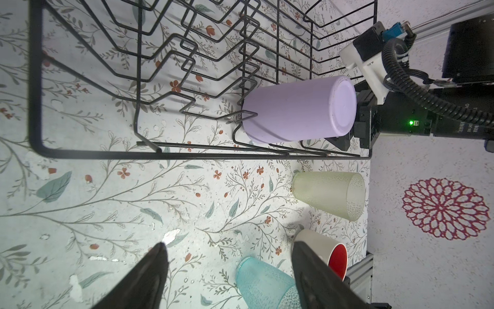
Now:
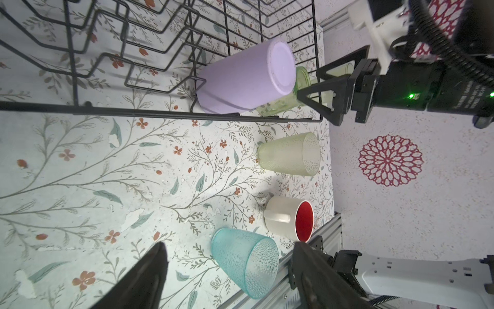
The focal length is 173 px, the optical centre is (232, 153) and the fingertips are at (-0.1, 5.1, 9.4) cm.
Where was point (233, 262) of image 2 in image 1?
[257, 298]
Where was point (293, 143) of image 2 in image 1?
[336, 182]
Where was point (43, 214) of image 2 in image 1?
[98, 225]
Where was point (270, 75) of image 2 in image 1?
[330, 117]
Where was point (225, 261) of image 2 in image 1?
[249, 294]
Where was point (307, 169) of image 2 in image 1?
[348, 211]
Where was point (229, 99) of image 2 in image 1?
[276, 130]
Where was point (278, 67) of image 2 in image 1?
[339, 107]
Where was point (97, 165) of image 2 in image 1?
[147, 184]
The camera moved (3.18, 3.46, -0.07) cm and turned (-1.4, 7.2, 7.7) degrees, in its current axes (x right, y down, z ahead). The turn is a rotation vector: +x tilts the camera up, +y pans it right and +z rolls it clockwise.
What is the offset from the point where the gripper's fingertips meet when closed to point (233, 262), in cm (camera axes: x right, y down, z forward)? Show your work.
Same point in image 1: (257, 298)
Lens distortion: small
Corrected for the turn = (257, 298) rotated by (1.4, -7.2, -7.7) degrees = (253, 286)
Disparity in y = 286 - 262 = 24 px
Pixels from centre = 286 - 153 = 133 px
Depth = (focal length * move down - pixels from centre * move ahead) / disparity = (173 * 3.46 - 133 * (-0.07)) / 24 = (598.58 - (-9.31)) / 24 = 607.89 / 24 = 25.3 cm
Right of the camera ~ 0.1 cm
Down from the camera ~ 14.9 cm
Offset = (right, down, depth) - fingertips = (0.1, 14.9, 25.3) - (-0.1, 5.1, 9.4) = (0.2, 9.8, 15.9) cm
Between the fingers? no
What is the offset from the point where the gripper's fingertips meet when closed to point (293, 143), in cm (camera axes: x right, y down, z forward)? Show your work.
Same point in image 1: (336, 182)
Lens distortion: small, but non-square pixels can throw off triangulation
Depth ~ 32.3 cm
Right of the camera ~ 11.3 cm
Down from the camera ~ -1.6 cm
Offset = (right, down, depth) - fingertips = (11.3, -1.6, 32.3) - (-0.1, 5.1, 9.4) = (11.4, -6.7, 22.9) cm
Between the fingers? no
